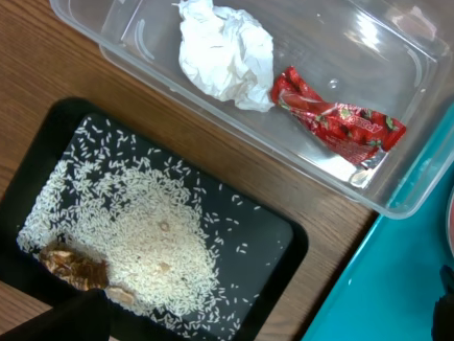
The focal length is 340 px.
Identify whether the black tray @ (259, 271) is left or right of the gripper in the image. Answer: Going by the photo, left.
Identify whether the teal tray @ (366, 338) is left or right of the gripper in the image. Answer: Going by the photo, right.
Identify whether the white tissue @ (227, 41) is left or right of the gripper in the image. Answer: Going by the photo, left.
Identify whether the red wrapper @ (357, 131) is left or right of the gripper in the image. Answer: Going by the photo, right.
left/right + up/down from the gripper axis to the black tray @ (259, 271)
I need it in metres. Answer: To center the black tray @ (259, 271) on the tool axis, the gripper moves 0.016 metres left and 0.169 metres down.
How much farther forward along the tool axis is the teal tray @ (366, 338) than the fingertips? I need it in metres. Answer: About 0.196 metres along the axis.
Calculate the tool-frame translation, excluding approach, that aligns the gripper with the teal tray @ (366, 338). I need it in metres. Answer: The sideways and vertical offset from the gripper's axis to the teal tray @ (366, 338) is 0.104 metres right and 0.246 metres down.
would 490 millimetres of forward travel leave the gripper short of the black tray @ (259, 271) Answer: No.
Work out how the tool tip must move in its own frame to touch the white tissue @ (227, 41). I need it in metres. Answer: You'd move 0.042 metres left, 0.057 metres up and 0.262 metres forward.
